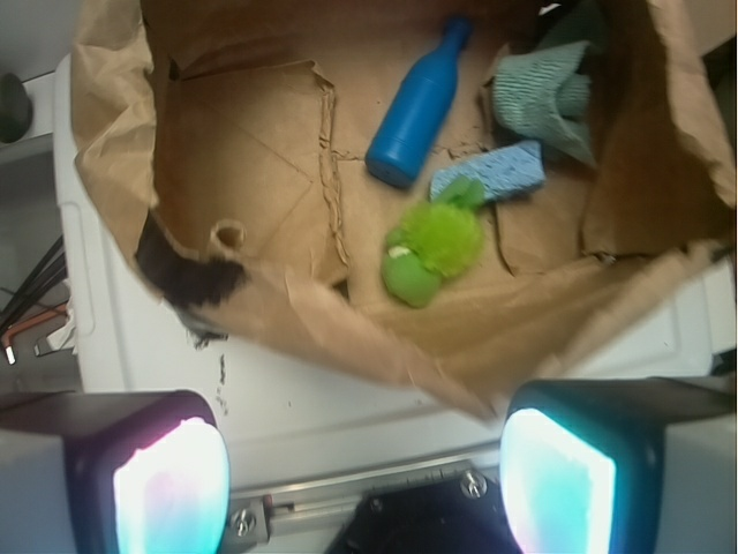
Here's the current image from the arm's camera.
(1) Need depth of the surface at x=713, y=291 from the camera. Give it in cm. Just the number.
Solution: 22.2
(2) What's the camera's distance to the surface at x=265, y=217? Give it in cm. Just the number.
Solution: 24.9
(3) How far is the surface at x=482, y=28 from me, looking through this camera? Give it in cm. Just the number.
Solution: 24.5
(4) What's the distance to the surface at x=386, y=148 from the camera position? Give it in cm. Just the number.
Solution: 22.5
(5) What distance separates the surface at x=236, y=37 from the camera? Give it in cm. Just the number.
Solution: 23.9
